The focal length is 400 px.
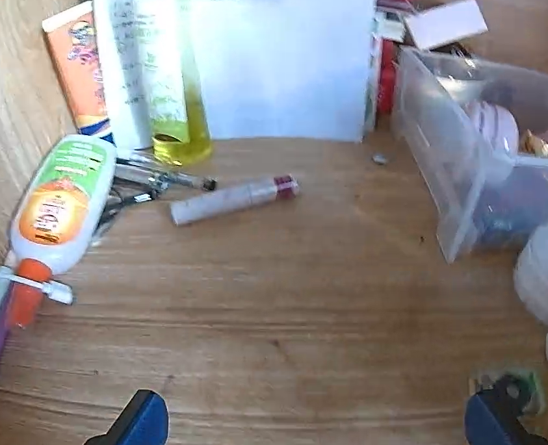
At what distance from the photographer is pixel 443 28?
0.984 ft

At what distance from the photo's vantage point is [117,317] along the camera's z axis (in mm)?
202

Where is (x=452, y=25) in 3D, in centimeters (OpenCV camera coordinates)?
(14.9, -18.0, 29.7)

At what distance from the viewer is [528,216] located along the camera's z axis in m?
0.197

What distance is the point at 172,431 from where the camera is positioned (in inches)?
6.05

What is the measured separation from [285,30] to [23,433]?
296 mm

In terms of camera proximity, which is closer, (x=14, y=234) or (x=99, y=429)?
(x=99, y=429)

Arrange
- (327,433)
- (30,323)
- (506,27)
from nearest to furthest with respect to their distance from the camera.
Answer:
(327,433)
(30,323)
(506,27)

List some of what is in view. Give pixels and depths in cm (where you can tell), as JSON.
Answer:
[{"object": "yellow bottle", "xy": [174, 61], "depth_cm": 25.2}, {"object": "lip balm stick", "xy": [233, 197], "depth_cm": 25.2}, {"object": "small green square", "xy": [528, 382], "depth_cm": 14.3}, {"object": "orange-and-green glue bottle", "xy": [57, 204], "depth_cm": 22.9}, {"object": "clear plastic bin", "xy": [454, 152]}]

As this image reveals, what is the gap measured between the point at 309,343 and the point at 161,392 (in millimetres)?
75

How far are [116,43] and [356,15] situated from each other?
18.0 centimetres

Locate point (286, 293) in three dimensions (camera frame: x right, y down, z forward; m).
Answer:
(0.006, 0.037, 0.208)

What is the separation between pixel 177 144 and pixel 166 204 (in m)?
0.052

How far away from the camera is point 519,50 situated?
0.361 metres

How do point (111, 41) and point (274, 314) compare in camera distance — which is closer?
point (274, 314)

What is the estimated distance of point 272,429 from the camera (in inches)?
6.00

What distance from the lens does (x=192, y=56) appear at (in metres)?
0.269

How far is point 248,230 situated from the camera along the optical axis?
0.245 m
